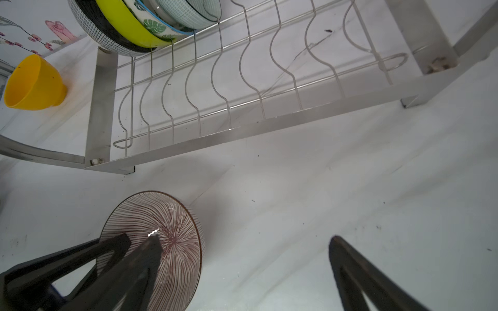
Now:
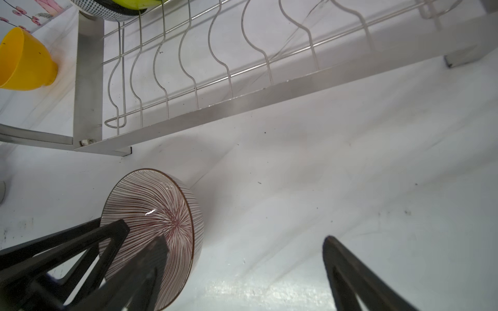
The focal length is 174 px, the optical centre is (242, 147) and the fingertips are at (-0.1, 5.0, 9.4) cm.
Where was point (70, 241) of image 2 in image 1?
[80, 252]
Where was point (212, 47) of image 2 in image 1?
[214, 81]
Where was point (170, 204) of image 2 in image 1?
[168, 221]
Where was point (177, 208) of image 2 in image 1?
[175, 225]
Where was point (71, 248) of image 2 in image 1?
[82, 257]
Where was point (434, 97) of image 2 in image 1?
[395, 131]
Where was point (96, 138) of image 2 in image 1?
[105, 158]
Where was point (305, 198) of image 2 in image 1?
[293, 215]
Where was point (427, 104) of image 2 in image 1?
[389, 137]
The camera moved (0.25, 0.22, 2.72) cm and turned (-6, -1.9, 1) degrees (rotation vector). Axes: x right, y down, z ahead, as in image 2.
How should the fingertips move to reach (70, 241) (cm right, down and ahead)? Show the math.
In image 1: (80, 252)
Lens distortion: small
Corrected for the turn = (80, 252) rotated by (6, 1.9, -1) degrees = (100, 229)
Shift in x = 100 − 70 = 30 px
Pixels from centre = 100 − 242 = -142 px
Depth = (focal length × move right − pixels from centre × move ahead) / shift = (174 × 0.25 − (-142) × 2.72) / 30 = (43.5 − (-386.24)) / 30 = 429.74 / 30 = 14.3 cm
Right of the camera ≈ -14.2 cm
Down from the camera ≈ 7.3 cm
Offset = (right, down, depth) − fingertips = (-14.2, 7.3, 14.3) − (-0.1, 5.0, 9.4) = (-14.1, 2.3, 4.9) cm
Between the fingers? no
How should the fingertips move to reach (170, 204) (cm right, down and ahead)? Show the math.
In image 1: (168, 221)
Lens distortion: small
Corrected for the turn = (168, 221) rotated by (6, 1.9, -1) degrees = (178, 201)
Shift in x = 178 − 170 = 8 px, too small to triangulate
Depth by eye ≈ 19.4 cm
Right of the camera ≈ -8.0 cm
Down from the camera ≈ 5.9 cm
Offset = (right, down, depth) − fingertips = (-8.0, 5.9, 19.4) − (-0.1, 5.0, 9.4) = (-7.9, 0.9, 10.0) cm
Between the fingers? no
